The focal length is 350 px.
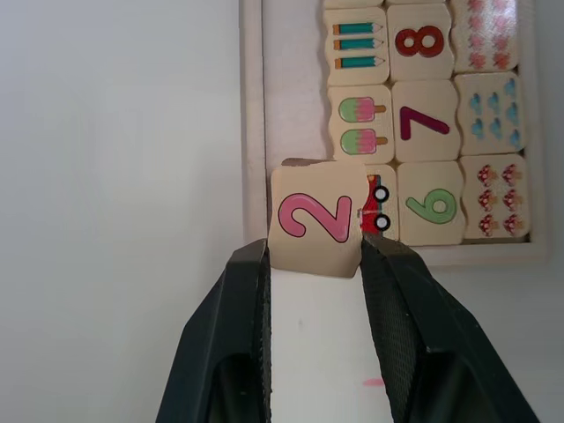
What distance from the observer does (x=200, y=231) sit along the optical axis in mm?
157

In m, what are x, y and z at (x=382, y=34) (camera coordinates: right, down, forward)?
(0.044, -0.078, 0.153)

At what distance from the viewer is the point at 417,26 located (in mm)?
152

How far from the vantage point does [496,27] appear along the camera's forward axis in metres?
0.151

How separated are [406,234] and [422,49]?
82mm

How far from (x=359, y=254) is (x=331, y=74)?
92 mm

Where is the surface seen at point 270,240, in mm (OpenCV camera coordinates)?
(-3, 8, 98)

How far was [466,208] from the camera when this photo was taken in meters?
0.148

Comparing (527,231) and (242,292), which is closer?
(242,292)

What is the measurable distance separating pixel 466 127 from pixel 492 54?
35 millimetres

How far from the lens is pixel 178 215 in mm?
158

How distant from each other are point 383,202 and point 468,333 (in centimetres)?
9.3

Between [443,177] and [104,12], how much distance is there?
0.573ft

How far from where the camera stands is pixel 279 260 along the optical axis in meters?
0.098

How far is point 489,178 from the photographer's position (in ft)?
0.487

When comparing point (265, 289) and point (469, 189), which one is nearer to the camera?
point (265, 289)

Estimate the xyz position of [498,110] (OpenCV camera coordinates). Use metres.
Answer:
(0.094, -0.043, 0.150)

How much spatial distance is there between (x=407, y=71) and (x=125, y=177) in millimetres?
135

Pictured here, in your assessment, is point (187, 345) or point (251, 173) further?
point (251, 173)

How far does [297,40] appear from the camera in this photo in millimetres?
157

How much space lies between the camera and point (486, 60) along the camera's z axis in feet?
0.494
